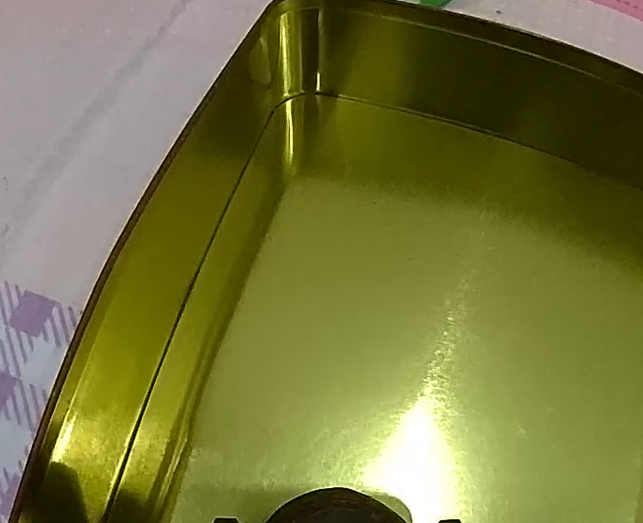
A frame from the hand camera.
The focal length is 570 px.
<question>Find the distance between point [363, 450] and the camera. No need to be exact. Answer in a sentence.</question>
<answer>Point [363, 450] appears at a camera distance of 140mm.</answer>
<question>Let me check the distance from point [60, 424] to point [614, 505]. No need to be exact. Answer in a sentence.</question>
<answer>Measured point to point, point [60, 424] and point [614, 505] are 142mm apart.</answer>
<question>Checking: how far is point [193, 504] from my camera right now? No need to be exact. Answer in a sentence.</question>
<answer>The range from the camera to point [193, 504] is 132mm.</answer>
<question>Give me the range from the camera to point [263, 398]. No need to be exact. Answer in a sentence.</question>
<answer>The distance from the camera to point [263, 398] is 147mm.</answer>
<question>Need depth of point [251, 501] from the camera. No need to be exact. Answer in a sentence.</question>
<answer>Seen from the camera, point [251, 501] lies at a depth of 133mm.</answer>
